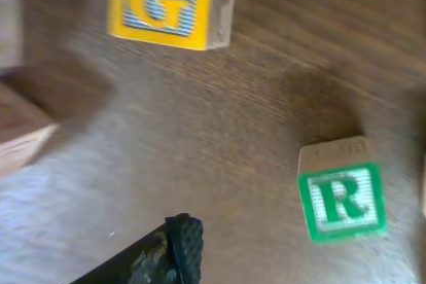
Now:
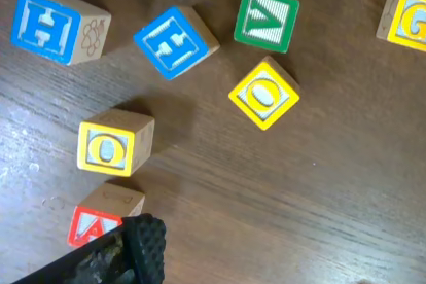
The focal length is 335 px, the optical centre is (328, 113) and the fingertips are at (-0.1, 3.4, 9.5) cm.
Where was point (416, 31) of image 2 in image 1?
[160, 14]
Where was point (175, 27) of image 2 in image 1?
out of view
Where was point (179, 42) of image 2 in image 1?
out of view
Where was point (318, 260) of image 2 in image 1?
out of view
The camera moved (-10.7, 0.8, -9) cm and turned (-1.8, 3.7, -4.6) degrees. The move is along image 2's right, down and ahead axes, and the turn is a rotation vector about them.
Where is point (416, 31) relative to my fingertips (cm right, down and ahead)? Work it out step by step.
Same point in image 1: (160, 14)
Lens distortion: small
Corrected for the turn = (160, 14) rotated by (1.8, -3.7, 4.6) degrees = (139, -16)
Disparity in x = 139 - 416 = -277 px
Pixels from centre = 139 - 328 = -189 px
Depth = (focal length · move right - pixels from centre · move ahead) / disparity = (335 · (-10.7) - (-189) · (-9)) / (-277) = (-3584.5 - 1701) / (-277) = -5285.5 / (-277) = 19.1 cm
Right of the camera = (x - centre x) · depth / focal length = (416 - 328) · 19.1 / 335 = 5.0 cm
Down from the camera = (y - centre y) · depth / focal length = (31 - 113) · 19.1 / 335 = -4.7 cm
Offset = (right, down, depth) - fingertips = (5.0, -4.7, 19.1) - (-0.1, 3.4, 9.5) = (5.1, -8.1, 9.6) cm
Between the fingers? no
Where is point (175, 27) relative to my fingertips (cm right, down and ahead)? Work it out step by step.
Same point in image 1: out of view, so can't triangulate
Depth by eye ≈ 17.8 cm
Right of the camera = (x - centre x) · depth / focal length = (175 - 328) · 17.8 / 335 = -8.1 cm
Down from the camera = (y - centre y) · depth / focal length = (27 - 113) · 17.8 / 335 = -4.6 cm
Offset = (right, down, depth) - fingertips = (-8.1, -4.6, 17.8) - (-0.1, 3.4, 9.5) = (-8.0, -8.0, 8.3) cm
Between the fingers? no
